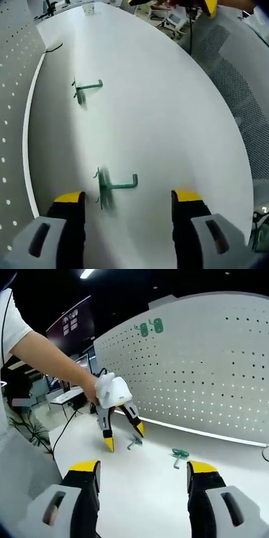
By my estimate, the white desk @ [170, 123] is 14.9 cm from the camera.
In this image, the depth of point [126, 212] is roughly 11.1 cm.
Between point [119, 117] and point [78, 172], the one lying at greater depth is point [119, 117].
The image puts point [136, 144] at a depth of 13.7 cm.
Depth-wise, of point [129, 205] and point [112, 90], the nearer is point [129, 205].
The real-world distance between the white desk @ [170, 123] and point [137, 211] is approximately 11.4 cm.
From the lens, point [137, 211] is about 11.2 cm away.
